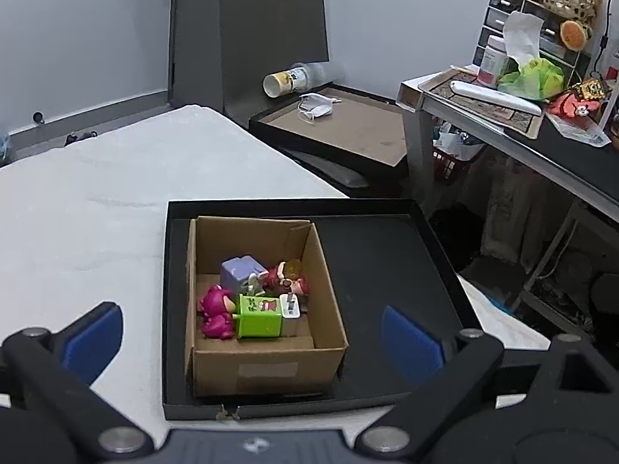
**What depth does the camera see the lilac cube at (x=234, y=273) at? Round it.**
52 centimetres

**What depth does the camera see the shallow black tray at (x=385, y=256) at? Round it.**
64 centimetres

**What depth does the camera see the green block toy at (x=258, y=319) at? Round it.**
48 centimetres

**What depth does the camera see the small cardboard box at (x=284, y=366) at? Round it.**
41 centimetres

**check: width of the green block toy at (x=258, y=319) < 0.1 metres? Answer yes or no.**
yes

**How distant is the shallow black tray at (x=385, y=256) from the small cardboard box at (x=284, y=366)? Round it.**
30 centimetres

